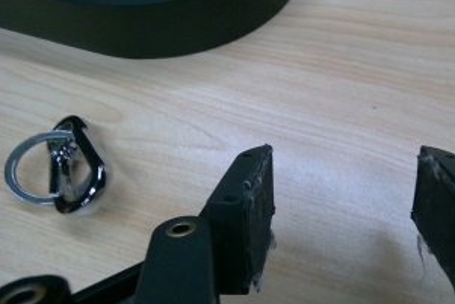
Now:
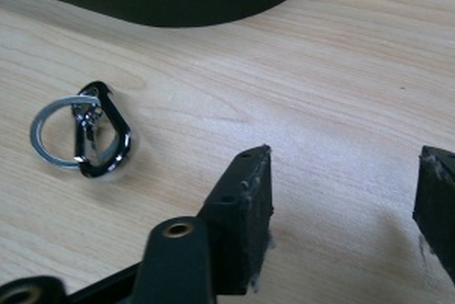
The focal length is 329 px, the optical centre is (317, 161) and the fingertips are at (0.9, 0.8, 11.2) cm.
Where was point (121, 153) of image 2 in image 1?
[94, 187]
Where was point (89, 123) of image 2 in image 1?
[65, 157]
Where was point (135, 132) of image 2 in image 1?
[109, 165]
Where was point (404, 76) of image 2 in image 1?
[376, 96]
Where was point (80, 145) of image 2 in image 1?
[55, 181]
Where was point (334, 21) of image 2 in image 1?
[307, 46]
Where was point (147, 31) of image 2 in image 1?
[124, 63]
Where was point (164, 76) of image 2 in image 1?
[140, 107]
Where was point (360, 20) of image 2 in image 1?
[332, 43]
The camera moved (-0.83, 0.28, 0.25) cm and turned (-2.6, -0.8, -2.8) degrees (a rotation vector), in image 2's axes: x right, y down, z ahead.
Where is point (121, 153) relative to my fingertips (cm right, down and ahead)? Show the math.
Same point in image 1: (94, 187)
Lens distortion: small
With the camera's turn undone = (94, 187) rotated by (2.6, 0.8, 2.8) degrees = (100, 161)
Shift in x = 100 − 121 = -21 px
Pixels from centre = 100 − 317 = -217 px
Depth = (focal length × move right − pixels from centre × move ahead) / shift = (329 × (-0.83) − (-217) × 0.25) / (-21) = (-273.07 − (-54.25)) / (-21) = -218.82 / (-21) = 10.4 cm
Right of the camera = (x − centre x) × depth / focal length = (121 − 317) × 10.4 / 329 = -6.2 cm
Down from the camera = (y − centre y) × depth / focal length = (153 − 161) × 10.4 / 329 = -0.3 cm
Offset = (right, down, depth) − fingertips = (-6.2, -0.3, 10.4) − (0.9, 0.8, 11.2) = (-7.1, -1.1, -0.8) cm
Between the fingers? no
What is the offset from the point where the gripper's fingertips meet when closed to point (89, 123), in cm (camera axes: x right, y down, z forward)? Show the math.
Same point in image 1: (65, 157)
Lens distortion: small
With the camera's turn undone = (65, 157) rotated by (2.6, 0.8, 2.8) degrees = (72, 130)
Shift in x = 72 − 89 = -17 px
Pixels from centre = 72 − 317 = -245 px
Depth = (focal length × move right − pixels from centre × move ahead) / shift = (329 × (-0.83) − (-245) × 0.25) / (-17) = (-273.07 − (-61.25)) / (-17) = -211.82 / (-17) = 12.5 cm
Right of the camera = (x − centre x) × depth / focal length = (89 − 317) × 12.5 / 329 = -8.7 cm
Down from the camera = (y − centre y) × depth / focal length = (123 − 161) × 12.5 / 329 = -1.4 cm
Offset = (right, down, depth) − fingertips = (-8.7, -1.4, 12.5) − (0.9, 0.8, 11.2) = (-9.6, -2.2, 1.3) cm
Between the fingers? no
